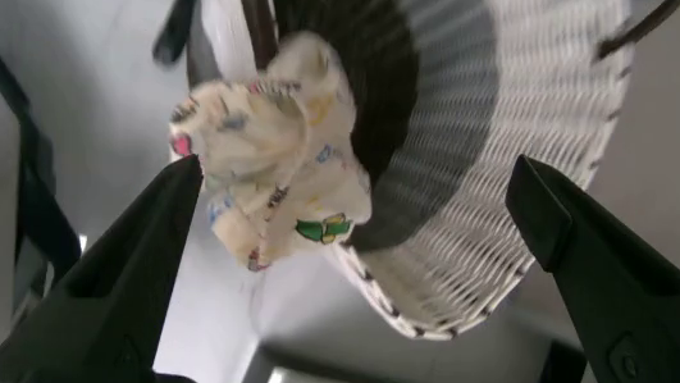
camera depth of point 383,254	46.1 cm.
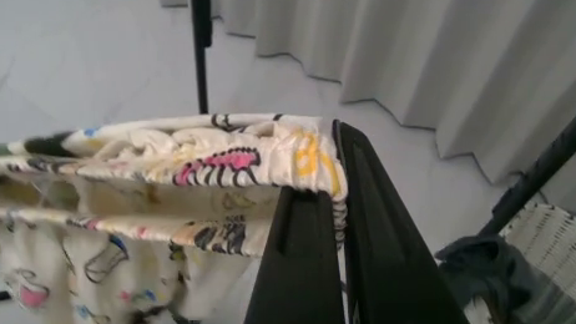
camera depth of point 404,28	127.7 cm.
